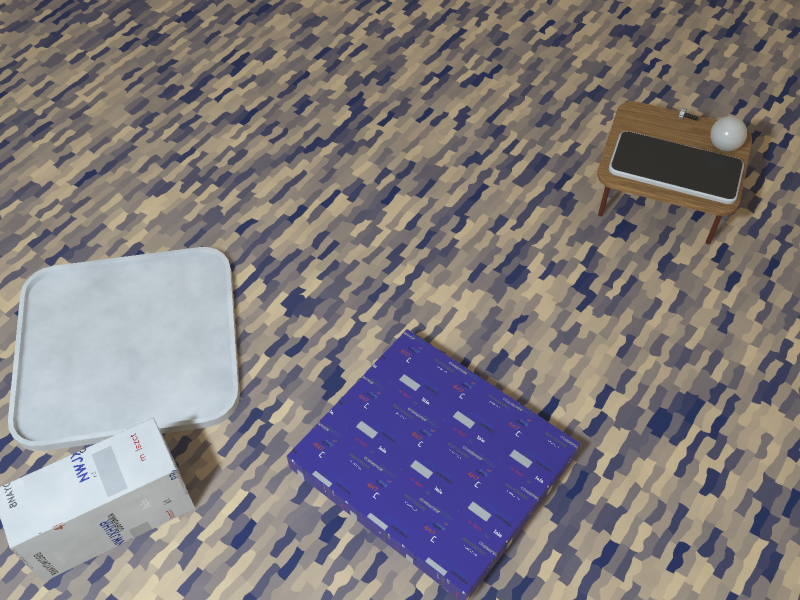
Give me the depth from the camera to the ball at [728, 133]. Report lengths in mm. 1114mm
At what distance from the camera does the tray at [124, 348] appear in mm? 1071mm
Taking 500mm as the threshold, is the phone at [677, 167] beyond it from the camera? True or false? true
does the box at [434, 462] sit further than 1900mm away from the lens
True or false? false
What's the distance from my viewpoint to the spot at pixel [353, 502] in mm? 929mm
